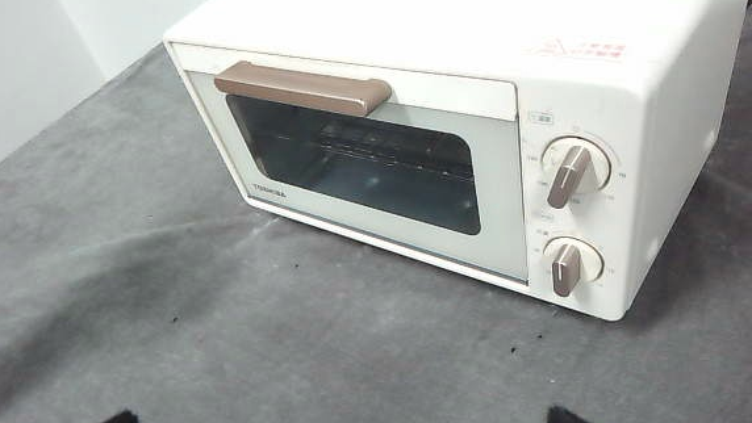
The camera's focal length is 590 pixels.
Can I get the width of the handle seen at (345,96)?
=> Around 0.023 m.
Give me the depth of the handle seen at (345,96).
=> Around 0.354 m.
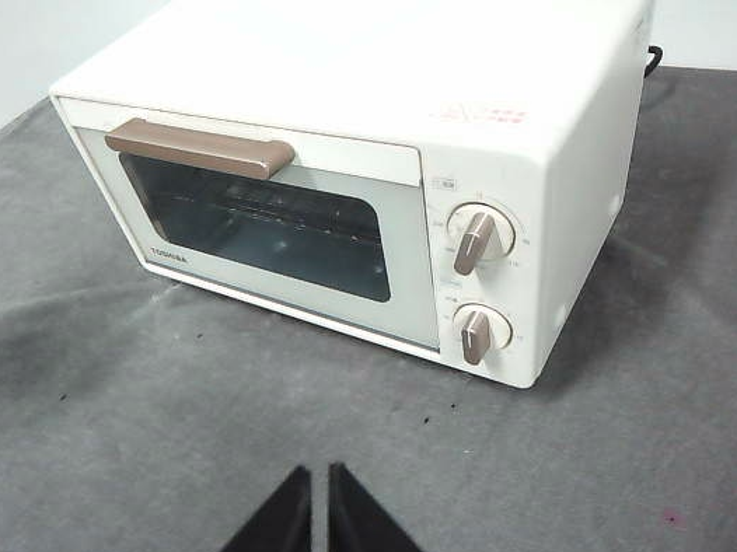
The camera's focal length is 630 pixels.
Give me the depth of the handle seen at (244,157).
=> Around 0.360 m.
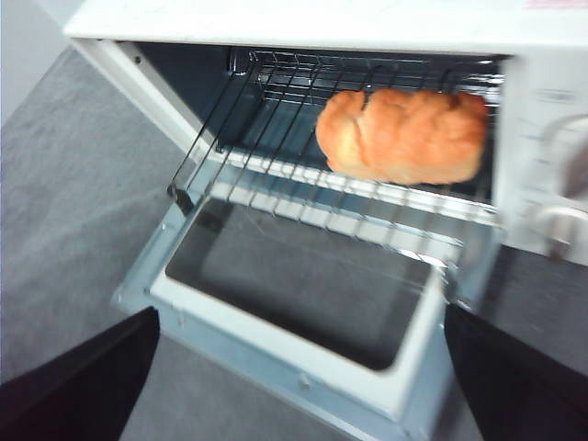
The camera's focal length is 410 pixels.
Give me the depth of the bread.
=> Around 0.234 m.
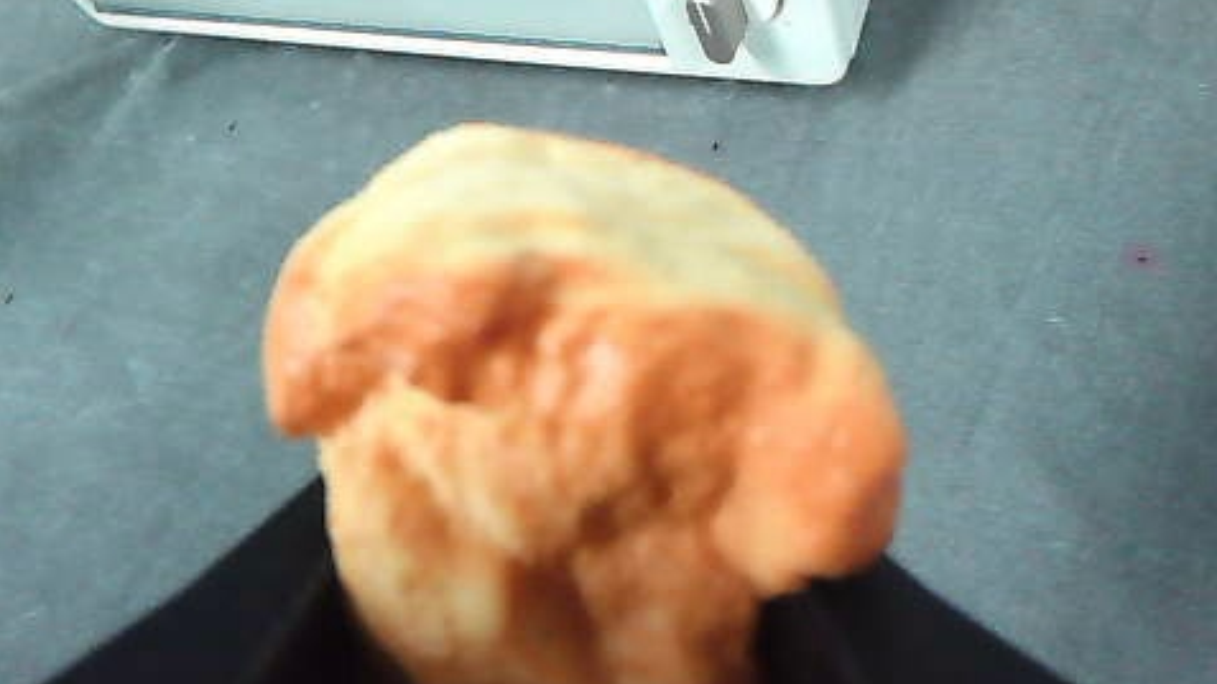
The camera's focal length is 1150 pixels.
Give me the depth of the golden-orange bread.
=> Around 0.078 m.
